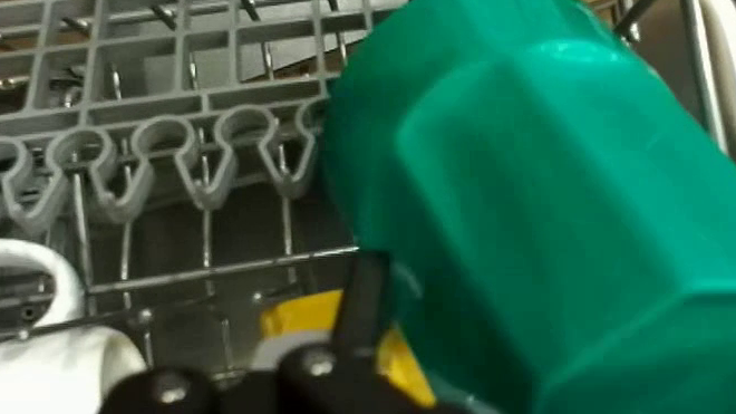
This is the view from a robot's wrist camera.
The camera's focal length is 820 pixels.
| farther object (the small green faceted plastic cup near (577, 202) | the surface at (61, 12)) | The surface at (61, 12). |
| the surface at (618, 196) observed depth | 13.3 cm. |
